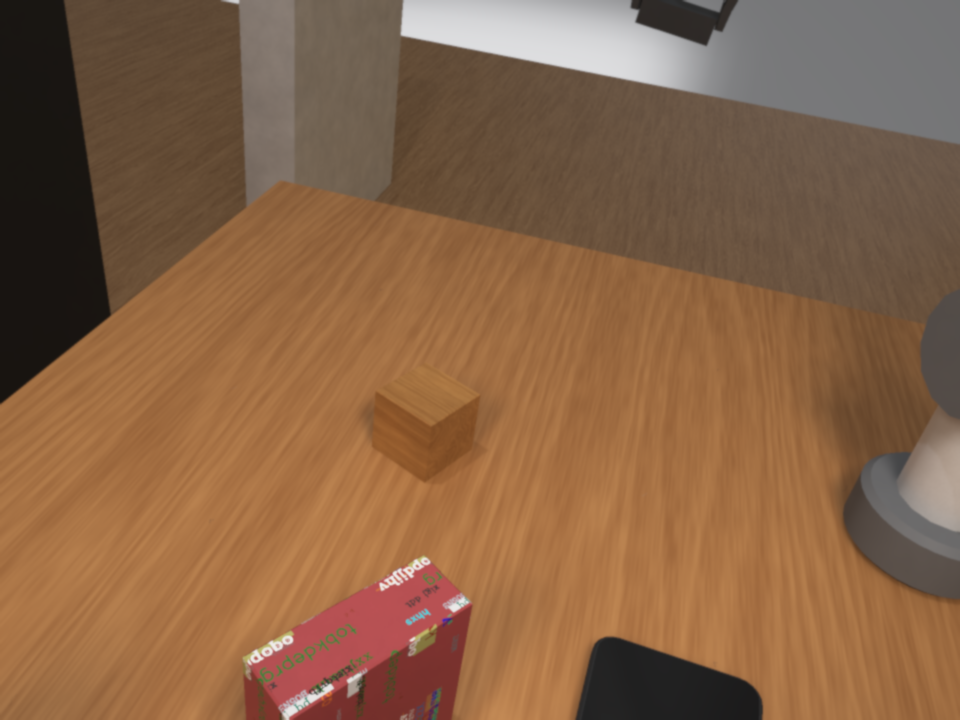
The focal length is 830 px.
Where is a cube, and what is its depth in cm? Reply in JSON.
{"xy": [424, 421], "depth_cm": 44.6}
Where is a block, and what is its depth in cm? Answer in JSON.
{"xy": [678, 19], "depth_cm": 77.4}
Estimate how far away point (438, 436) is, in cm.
45.5
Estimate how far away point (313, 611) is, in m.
0.39
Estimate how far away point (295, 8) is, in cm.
183.6
